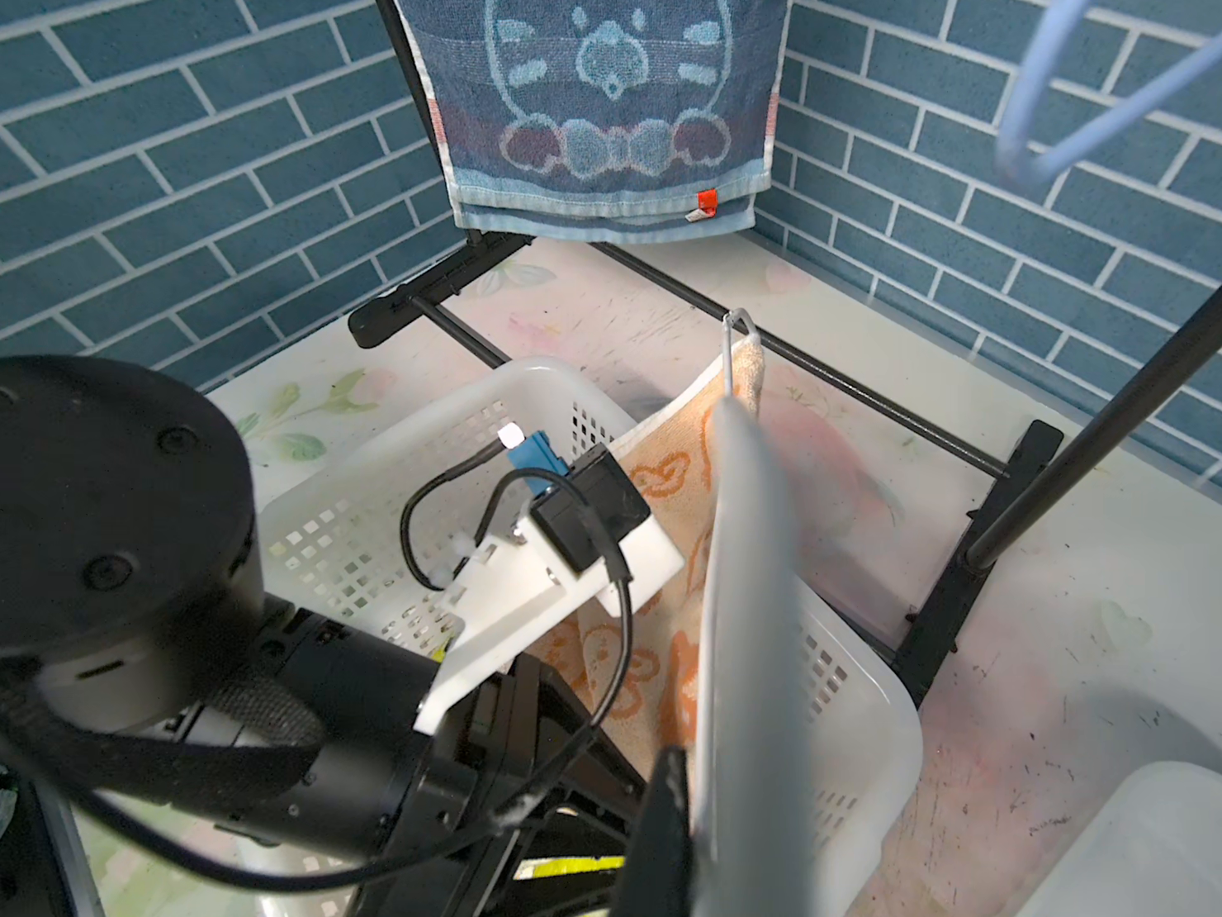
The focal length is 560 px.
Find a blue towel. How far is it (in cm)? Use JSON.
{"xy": [596, 50], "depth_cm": 34.5}
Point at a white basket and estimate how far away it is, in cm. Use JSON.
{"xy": [327, 529], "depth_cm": 36.1}
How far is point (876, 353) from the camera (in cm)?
55.6
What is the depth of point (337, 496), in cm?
35.6
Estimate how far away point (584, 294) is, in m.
0.612
